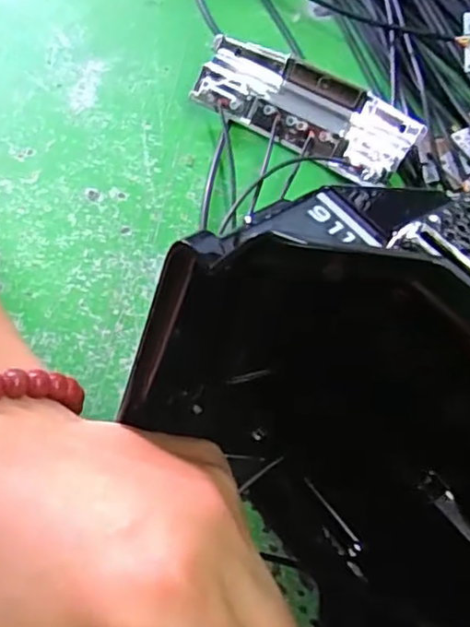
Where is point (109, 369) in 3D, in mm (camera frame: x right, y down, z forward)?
(-48, 21, 240)

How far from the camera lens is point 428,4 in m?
0.319

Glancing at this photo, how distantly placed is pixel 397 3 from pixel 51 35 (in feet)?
0.580

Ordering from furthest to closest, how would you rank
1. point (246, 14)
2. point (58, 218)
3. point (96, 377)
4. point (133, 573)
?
point (246, 14)
point (58, 218)
point (96, 377)
point (133, 573)

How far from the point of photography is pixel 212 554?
0.471 ft

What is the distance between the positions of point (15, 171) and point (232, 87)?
10.4 centimetres

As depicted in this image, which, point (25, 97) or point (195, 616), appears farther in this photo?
point (25, 97)

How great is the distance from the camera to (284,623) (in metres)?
0.156

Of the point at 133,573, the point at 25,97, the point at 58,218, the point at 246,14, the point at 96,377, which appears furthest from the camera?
the point at 246,14

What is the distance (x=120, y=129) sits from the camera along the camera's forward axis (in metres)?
0.285

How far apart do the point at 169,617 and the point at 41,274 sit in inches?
6.28

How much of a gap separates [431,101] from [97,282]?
0.568 ft

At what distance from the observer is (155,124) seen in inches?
11.30

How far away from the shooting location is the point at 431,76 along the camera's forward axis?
295mm

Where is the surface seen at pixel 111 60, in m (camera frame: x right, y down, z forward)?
(-0.062, -0.126, 0.307)

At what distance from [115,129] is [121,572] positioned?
20.6cm

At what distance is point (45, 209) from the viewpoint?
26.8cm

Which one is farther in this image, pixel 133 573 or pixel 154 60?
pixel 154 60

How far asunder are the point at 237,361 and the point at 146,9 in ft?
0.686

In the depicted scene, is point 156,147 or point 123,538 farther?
point 156,147

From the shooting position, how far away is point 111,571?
135 mm

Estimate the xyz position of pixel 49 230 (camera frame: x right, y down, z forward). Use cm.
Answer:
(-7.9, -3.5, 26.4)

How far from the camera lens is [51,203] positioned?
269 millimetres
